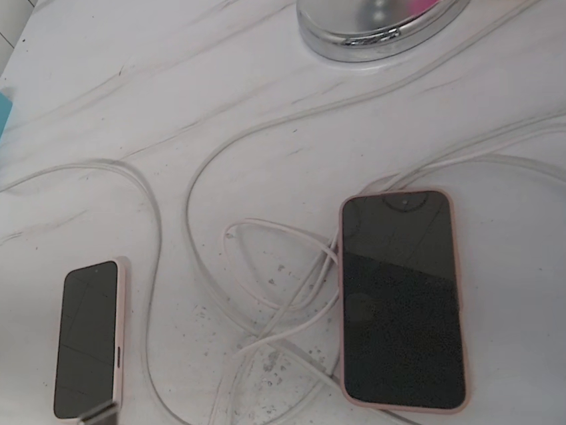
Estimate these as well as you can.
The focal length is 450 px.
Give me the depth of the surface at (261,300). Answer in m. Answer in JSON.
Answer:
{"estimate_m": 0.382}
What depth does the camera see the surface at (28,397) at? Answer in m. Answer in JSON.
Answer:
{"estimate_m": 0.391}
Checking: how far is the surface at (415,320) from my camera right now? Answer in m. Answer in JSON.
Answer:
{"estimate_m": 0.339}
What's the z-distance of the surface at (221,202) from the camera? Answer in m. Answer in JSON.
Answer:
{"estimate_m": 0.441}
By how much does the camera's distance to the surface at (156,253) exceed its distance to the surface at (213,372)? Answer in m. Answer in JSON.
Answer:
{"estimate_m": 0.066}
